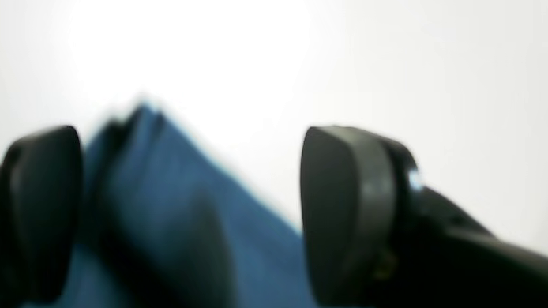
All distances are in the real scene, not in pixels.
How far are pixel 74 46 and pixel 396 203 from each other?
0.453ft

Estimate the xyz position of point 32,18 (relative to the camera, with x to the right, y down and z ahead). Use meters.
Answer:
(-0.093, -0.053, 0.154)

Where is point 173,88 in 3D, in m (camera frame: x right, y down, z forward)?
(-0.043, -0.028, 0.180)

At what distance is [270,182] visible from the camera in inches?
7.80

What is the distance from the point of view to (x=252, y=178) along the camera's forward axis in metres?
0.194

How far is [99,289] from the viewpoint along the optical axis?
14.5cm

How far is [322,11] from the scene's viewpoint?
0.222 m

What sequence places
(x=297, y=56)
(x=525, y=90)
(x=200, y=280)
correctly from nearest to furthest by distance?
(x=200, y=280), (x=297, y=56), (x=525, y=90)

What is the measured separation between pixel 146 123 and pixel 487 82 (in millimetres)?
202

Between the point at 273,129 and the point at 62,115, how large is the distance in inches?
3.65

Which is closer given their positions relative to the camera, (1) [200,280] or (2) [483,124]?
(1) [200,280]

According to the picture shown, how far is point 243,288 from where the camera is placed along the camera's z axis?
0.549 ft

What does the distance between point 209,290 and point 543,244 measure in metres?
0.221

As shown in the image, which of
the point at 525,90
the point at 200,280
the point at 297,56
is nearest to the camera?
the point at 200,280

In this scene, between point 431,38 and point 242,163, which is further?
point 431,38

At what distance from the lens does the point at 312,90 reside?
0.704 ft

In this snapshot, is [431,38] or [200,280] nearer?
[200,280]

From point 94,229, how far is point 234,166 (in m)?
0.068

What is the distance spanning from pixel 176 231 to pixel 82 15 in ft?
0.307

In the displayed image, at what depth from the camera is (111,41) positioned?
0.553 feet

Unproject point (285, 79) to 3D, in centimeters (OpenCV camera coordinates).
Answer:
(0.4, -3.5, 20.8)

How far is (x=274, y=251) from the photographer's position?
0.588ft

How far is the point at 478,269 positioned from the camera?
69mm
